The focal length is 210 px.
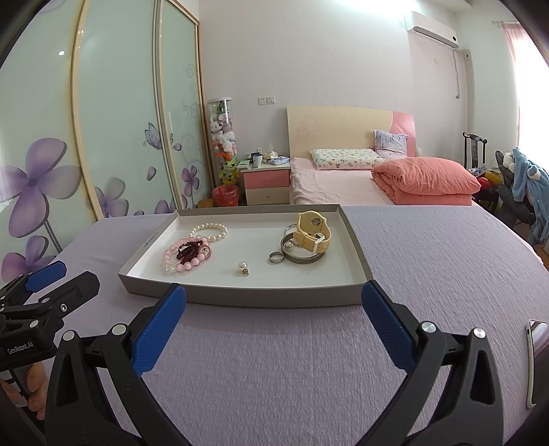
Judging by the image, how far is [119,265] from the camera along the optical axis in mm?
301

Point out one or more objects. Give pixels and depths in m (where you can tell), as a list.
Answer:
- dark chair (475,147)
- pink bed (343,189): 1.354 m
- air conditioner (433,24)
- pink nightstand (266,183): 1.997 m
- folded coral quilt (425,180): 0.977 m
- red bin (225,196): 1.922 m

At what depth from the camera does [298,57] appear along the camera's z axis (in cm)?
169.9

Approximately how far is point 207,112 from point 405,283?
2302 mm

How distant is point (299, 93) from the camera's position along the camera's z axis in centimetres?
188.9

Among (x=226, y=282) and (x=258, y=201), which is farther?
(x=258, y=201)

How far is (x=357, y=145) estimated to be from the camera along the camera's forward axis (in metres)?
2.027

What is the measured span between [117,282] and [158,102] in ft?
4.732

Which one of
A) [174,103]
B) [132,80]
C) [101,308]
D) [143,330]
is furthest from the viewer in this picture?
[174,103]

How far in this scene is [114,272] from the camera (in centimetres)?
28.3

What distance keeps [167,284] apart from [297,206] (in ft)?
0.851

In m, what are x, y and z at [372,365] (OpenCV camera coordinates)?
(0.091, 0.131, 0.146)

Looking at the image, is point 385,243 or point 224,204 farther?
point 224,204

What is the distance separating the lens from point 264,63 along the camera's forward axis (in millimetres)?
1743

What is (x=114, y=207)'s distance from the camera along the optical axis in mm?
867

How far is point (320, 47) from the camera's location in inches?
63.77

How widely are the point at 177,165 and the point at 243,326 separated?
1.606m

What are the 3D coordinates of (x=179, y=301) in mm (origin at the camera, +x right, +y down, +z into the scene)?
(-50, 41, 99)
